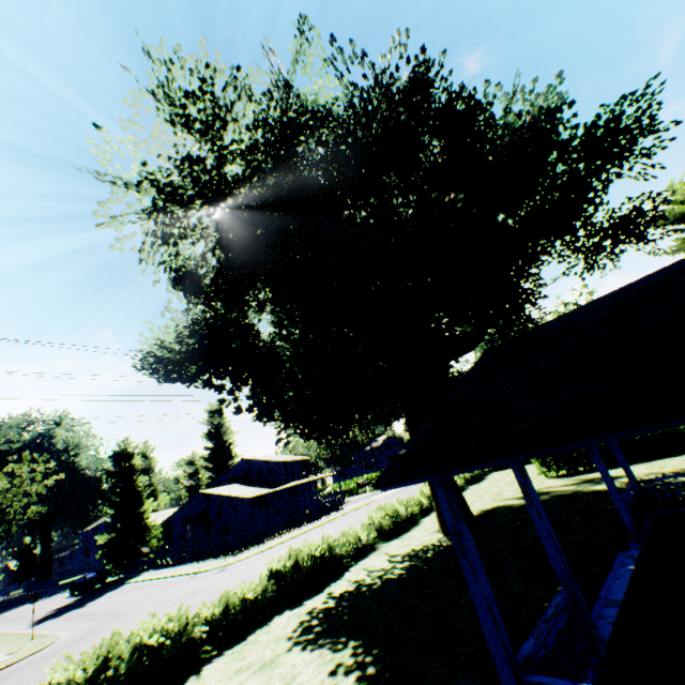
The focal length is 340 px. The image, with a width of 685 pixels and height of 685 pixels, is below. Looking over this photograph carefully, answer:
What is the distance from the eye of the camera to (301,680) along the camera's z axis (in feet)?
24.9

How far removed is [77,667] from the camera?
29.3 ft

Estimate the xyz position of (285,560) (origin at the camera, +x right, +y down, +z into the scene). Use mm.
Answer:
(-2423, 9216, 14492)

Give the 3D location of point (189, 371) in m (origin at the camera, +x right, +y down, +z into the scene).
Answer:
(-7.13, 1.38, 16.02)

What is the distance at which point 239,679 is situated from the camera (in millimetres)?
8445

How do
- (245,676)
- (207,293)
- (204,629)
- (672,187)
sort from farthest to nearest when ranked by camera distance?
(672,187), (207,293), (204,629), (245,676)

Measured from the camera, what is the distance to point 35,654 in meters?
16.5

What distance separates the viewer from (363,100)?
13125 millimetres

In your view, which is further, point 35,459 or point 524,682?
point 35,459

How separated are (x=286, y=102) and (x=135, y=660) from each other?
62.2 ft

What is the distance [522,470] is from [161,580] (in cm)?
3350

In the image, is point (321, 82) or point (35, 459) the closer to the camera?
point (321, 82)

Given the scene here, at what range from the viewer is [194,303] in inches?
579

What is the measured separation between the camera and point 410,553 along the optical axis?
1471 cm

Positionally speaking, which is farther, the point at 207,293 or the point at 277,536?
the point at 277,536

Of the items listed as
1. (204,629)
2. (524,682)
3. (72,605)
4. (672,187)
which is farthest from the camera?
(672,187)

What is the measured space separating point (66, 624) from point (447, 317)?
29.9 meters

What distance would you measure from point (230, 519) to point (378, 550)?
1142 inches

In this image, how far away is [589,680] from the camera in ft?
16.2

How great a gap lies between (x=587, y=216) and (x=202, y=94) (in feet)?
62.1

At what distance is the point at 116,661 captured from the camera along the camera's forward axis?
870 centimetres

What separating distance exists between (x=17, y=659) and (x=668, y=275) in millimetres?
28540

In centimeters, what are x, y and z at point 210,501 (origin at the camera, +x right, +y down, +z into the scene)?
(-1585, 1906, 4106)
